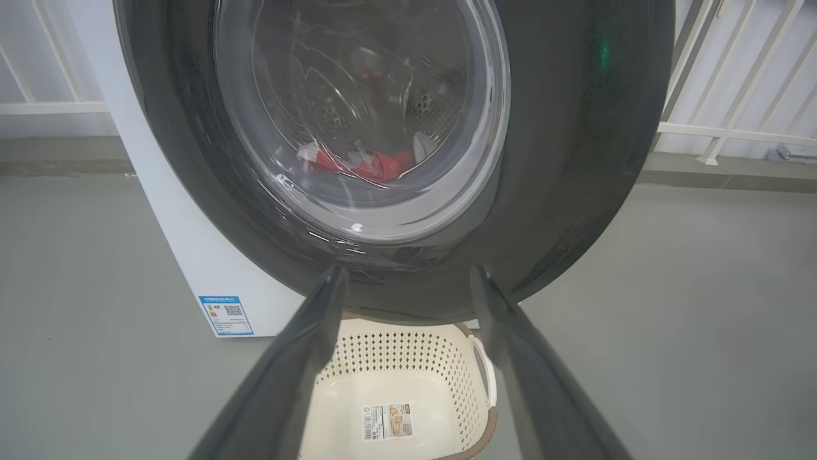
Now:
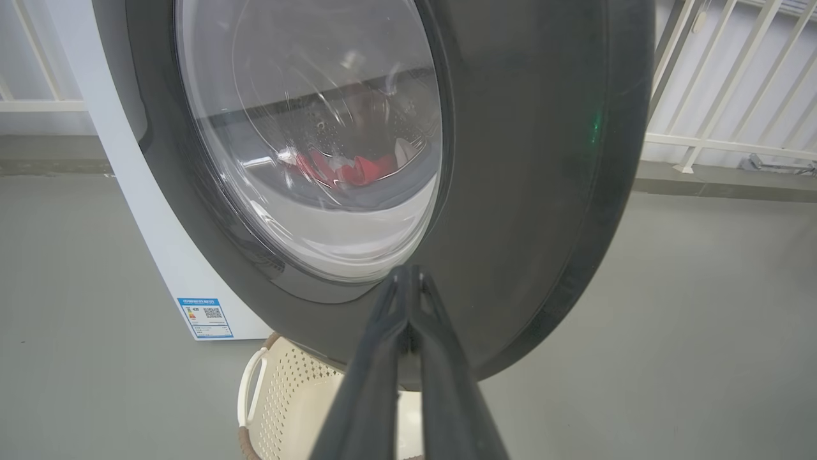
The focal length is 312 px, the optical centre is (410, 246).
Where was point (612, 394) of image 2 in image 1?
[636, 394]
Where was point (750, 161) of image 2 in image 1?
[778, 151]
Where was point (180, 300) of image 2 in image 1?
[201, 298]
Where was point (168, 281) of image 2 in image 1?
[190, 279]
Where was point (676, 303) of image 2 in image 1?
[702, 300]
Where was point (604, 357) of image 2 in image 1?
[628, 356]
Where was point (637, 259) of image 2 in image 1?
[660, 255]
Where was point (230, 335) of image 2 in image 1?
[250, 332]
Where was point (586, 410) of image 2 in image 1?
[609, 410]
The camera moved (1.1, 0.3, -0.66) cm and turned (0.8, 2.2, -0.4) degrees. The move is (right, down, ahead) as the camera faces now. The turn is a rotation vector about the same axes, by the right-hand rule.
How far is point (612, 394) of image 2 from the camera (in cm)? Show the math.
Same point in image 1: (636, 394)
Lens distortion: small
Without the rotation = (636, 394) rotated by (-0.8, -2.2, 0.4) degrees = (619, 397)
Disparity in x = 619 - 612 = 7 px, too small to triangulate
Estimated depth ≈ 61.2 cm
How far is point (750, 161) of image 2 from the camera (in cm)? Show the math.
Same point in image 1: (778, 151)
Lens distortion: too large to triangulate
Estimated depth ≈ 161.5 cm
